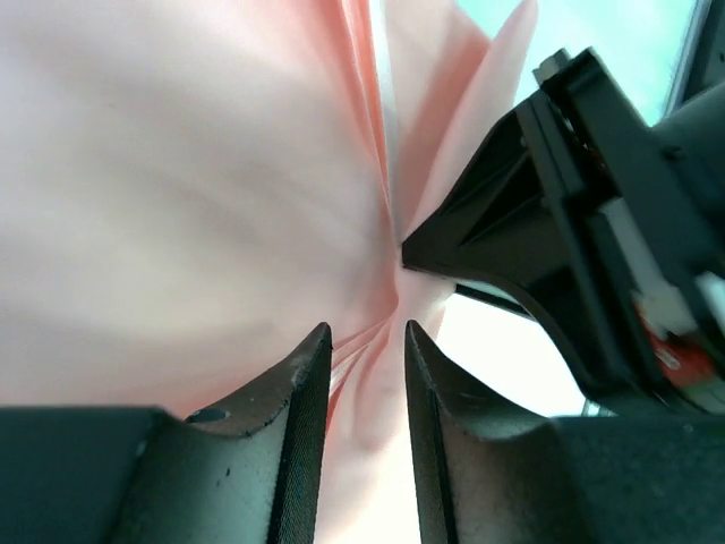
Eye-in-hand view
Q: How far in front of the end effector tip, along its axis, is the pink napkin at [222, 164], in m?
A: 0.054
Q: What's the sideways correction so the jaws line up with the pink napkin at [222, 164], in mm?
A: left: 52
